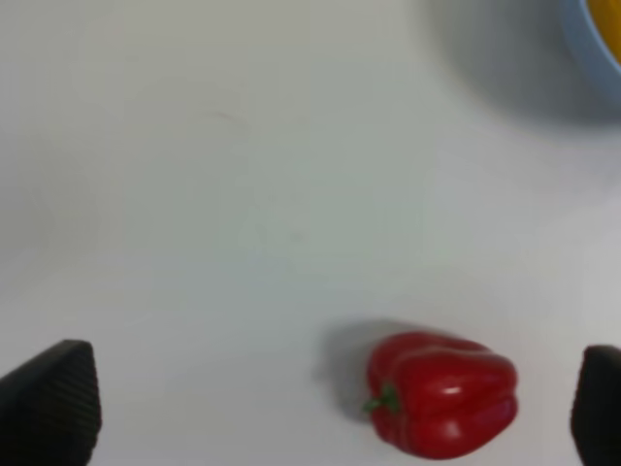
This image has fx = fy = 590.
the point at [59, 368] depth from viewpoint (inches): 4.2
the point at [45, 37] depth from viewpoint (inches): 14.6
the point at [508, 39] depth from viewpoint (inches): 15.2
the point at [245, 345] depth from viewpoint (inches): 14.3
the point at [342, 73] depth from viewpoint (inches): 14.9
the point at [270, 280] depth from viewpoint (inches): 14.4
